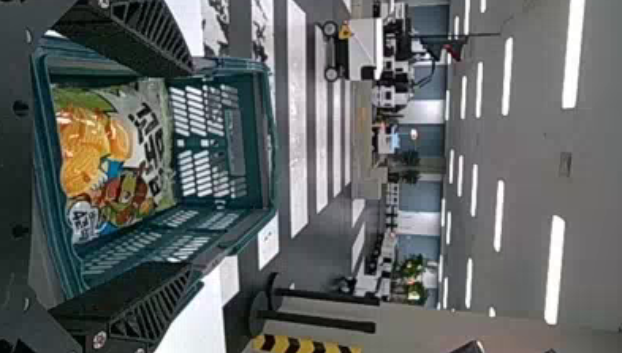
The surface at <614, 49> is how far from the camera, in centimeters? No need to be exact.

Its depth is about 272 cm.

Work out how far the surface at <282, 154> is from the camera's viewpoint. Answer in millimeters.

Roughly 3033 mm from the viewpoint.

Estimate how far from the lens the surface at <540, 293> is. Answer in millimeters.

It's roughly 4041 mm from the lens.

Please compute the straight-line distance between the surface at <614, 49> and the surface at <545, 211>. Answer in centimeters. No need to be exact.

195 cm

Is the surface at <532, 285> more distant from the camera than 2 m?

Yep

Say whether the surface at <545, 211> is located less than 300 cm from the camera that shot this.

Nope

